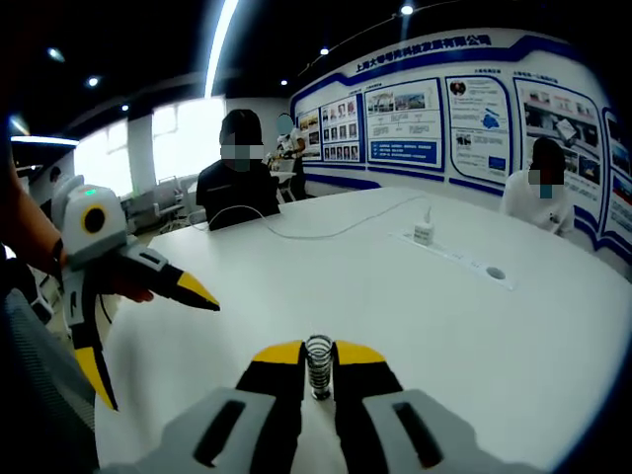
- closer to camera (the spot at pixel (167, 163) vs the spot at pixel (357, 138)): the spot at pixel (357, 138)
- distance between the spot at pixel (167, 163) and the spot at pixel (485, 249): 4.8 meters
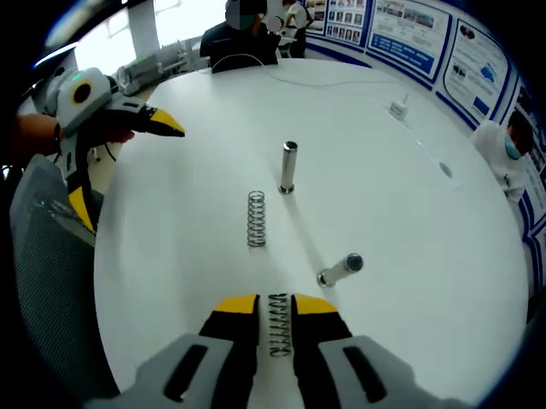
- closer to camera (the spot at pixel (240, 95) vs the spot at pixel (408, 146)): the spot at pixel (408, 146)
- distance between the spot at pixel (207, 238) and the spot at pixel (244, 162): 0.1 meters
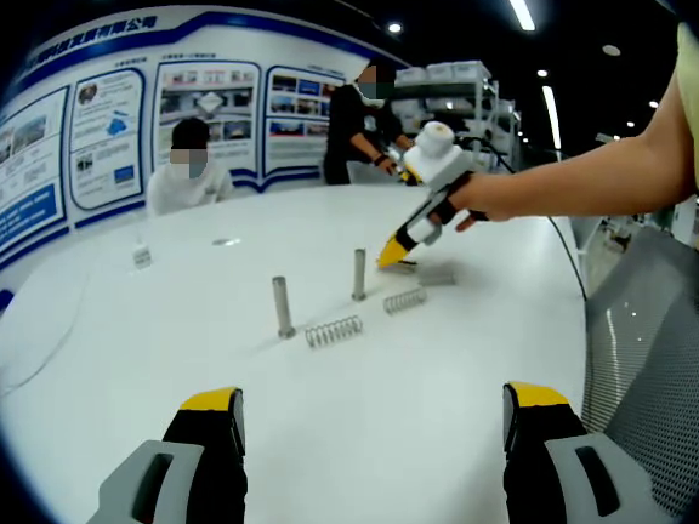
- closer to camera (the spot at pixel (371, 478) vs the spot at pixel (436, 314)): the spot at pixel (371, 478)
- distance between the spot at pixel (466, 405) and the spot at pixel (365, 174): 1.5 meters
